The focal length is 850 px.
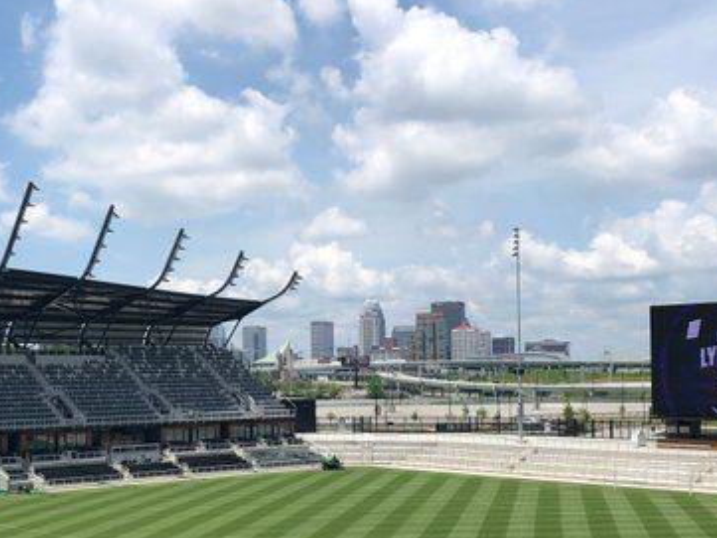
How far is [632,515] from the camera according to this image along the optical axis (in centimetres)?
4512

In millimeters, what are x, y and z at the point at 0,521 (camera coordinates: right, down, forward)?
(-19305, 13607, 43041)

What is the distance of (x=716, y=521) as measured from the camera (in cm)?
4326

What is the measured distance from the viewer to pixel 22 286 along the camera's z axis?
68.1 metres

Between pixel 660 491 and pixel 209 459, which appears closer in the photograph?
pixel 660 491

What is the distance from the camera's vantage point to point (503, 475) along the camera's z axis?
63541 millimetres

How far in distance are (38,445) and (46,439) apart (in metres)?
0.88

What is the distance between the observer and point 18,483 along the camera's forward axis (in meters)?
57.3

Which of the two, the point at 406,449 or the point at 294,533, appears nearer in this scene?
the point at 294,533

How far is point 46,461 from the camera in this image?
2509 inches

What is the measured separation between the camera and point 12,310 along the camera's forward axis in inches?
2883

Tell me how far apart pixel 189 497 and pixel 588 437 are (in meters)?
38.6

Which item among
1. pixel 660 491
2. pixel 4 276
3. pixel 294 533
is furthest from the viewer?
pixel 4 276

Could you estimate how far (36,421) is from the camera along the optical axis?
66.0m

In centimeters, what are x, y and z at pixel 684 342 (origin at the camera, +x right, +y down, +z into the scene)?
(2243, 535, 6274)

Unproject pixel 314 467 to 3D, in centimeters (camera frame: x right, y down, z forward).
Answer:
(-373, 1701, 7175)

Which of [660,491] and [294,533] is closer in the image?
[294,533]

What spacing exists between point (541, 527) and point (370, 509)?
10.0 metres

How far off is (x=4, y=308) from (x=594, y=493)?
1991 inches

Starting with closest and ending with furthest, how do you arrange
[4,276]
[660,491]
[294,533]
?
[294,533], [660,491], [4,276]

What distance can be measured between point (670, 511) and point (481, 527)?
11474mm

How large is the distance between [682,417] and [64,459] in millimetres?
46203

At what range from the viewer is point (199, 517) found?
44.6 meters
